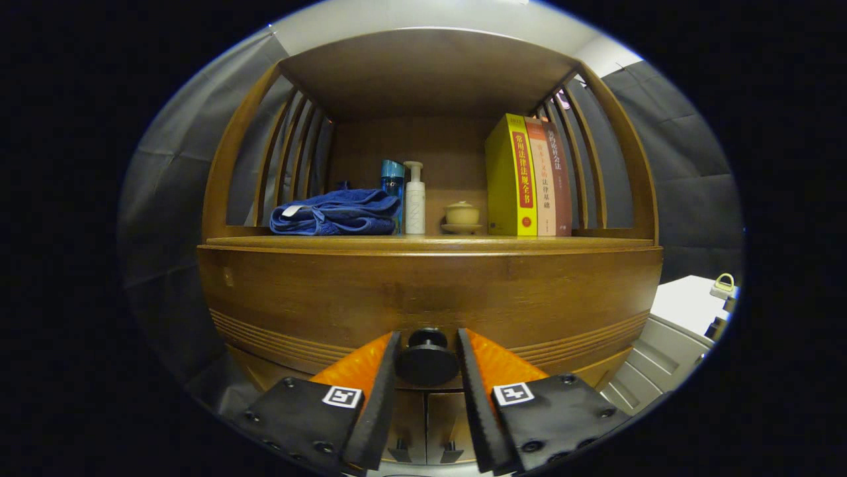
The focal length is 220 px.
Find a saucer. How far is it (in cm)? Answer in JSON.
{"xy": [454, 227], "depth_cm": 43.6}
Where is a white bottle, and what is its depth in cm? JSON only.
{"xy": [415, 193], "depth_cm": 45.9}
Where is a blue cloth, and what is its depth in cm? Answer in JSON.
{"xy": [342, 212], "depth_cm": 25.2}
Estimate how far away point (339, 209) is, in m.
0.25
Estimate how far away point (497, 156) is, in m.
0.41
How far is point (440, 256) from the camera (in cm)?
14.9
